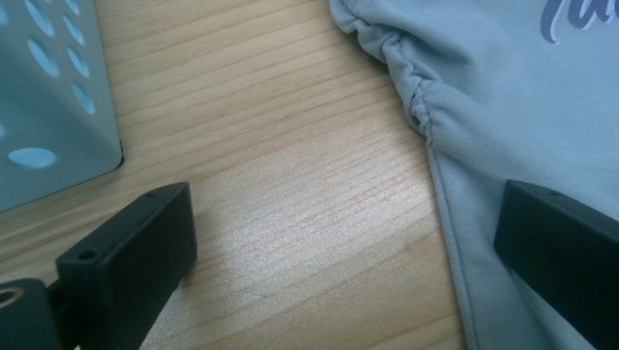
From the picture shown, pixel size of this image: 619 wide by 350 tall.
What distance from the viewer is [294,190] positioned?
10.8 cm

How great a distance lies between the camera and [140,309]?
0.06 metres

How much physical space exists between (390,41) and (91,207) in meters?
0.12

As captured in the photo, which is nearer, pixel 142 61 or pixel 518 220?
pixel 518 220

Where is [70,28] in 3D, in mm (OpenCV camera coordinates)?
(-78, -48, 102)

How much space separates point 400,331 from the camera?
0.300ft

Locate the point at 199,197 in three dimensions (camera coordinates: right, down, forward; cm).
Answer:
(-3.7, 0.8, 10.7)

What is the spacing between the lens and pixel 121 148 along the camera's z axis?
11.2 centimetres

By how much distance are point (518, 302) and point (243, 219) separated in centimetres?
8.1

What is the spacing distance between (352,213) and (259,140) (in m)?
0.04

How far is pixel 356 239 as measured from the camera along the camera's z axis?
0.333ft

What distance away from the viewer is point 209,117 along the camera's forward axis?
119mm

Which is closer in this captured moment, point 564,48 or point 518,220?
point 518,220

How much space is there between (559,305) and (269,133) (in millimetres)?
95

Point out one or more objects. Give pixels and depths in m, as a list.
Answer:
- shirt (511, 110): 0.104 m
- basket (51, 95): 0.077 m

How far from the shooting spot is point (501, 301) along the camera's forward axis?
0.267ft

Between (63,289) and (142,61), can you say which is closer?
(63,289)

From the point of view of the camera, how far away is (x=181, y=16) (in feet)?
0.46
